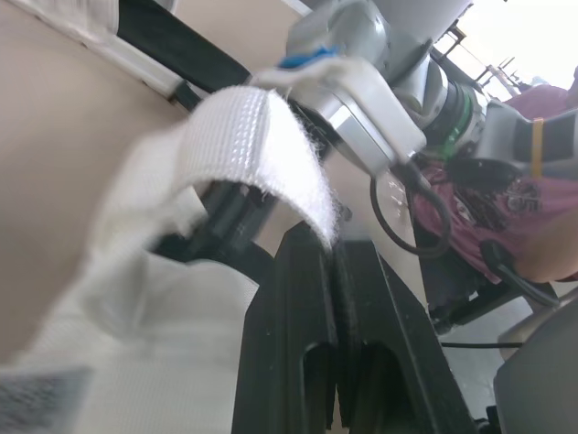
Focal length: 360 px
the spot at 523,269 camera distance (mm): 804
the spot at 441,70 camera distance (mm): 276
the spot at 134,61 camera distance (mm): 287
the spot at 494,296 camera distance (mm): 866
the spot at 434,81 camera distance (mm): 276
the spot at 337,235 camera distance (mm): 77
